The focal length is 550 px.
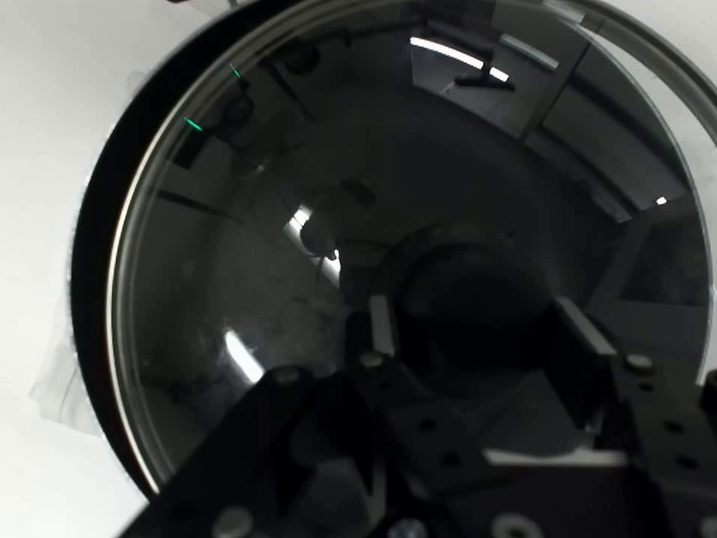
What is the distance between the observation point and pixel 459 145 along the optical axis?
208 mm

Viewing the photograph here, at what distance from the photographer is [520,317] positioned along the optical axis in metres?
0.155

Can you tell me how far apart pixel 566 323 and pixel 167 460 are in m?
0.151

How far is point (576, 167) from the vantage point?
21.1 cm

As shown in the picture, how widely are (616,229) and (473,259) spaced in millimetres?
87

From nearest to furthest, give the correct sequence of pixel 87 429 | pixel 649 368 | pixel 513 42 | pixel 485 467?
pixel 485 467 < pixel 649 368 < pixel 513 42 < pixel 87 429

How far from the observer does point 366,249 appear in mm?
208

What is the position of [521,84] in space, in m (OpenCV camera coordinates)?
(0.063, -0.071, 0.209)

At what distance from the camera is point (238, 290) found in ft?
0.692

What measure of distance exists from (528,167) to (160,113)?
5.54 inches

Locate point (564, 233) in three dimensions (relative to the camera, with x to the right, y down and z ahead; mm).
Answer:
(79, -14, 209)

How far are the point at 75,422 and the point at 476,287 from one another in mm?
259

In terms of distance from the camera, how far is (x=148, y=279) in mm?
210

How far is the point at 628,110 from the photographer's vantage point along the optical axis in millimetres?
208

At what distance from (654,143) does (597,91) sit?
0.097 ft

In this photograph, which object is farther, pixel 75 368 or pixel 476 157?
pixel 75 368

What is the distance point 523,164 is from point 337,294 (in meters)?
0.087

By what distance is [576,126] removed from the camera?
21.0cm

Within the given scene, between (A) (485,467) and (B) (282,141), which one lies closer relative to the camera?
(A) (485,467)

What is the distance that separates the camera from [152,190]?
20.8 cm

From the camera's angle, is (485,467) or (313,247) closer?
(485,467)

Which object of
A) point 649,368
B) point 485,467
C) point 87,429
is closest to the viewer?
point 485,467

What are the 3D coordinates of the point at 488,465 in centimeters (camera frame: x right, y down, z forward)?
(2.1, 3.1, 8.7)
